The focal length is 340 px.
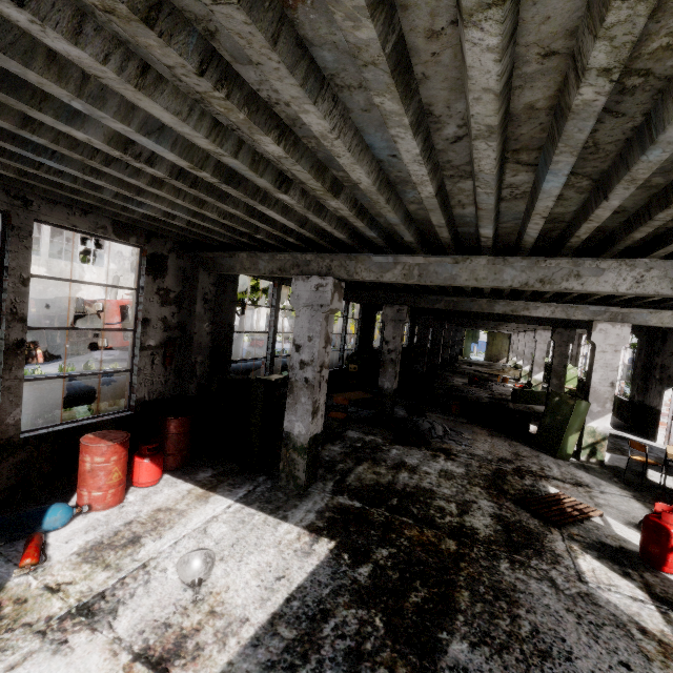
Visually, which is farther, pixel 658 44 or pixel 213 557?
pixel 213 557

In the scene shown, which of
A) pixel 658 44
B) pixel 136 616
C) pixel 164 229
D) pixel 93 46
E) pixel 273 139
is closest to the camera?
pixel 658 44

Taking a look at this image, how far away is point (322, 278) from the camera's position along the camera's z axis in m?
5.96

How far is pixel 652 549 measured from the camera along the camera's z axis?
505cm

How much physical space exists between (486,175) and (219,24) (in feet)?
6.95

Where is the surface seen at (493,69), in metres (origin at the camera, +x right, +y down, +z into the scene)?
(0.78, -1.32, 1.67)

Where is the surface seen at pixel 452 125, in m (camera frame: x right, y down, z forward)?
(0.84, -1.52, 2.42)

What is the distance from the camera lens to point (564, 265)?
450 centimetres

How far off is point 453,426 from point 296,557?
8443 mm

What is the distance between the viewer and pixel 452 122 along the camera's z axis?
238cm

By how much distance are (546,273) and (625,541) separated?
16.0 ft

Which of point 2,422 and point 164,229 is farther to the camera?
point 164,229

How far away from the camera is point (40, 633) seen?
10.3 feet

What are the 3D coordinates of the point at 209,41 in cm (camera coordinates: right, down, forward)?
(-71, -166, 189)

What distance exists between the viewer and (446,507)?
6.17 metres

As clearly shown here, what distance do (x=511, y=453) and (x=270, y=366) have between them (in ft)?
24.3

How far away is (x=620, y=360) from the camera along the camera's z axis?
646 inches

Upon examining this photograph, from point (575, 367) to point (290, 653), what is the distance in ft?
87.4

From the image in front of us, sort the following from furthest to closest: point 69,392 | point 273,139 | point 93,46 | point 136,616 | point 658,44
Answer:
point 69,392 > point 136,616 > point 273,139 > point 93,46 > point 658,44

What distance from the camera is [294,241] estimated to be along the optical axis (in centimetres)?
597

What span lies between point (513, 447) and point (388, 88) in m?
10.6

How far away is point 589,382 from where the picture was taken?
31.0 ft

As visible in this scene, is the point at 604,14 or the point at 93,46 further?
the point at 93,46
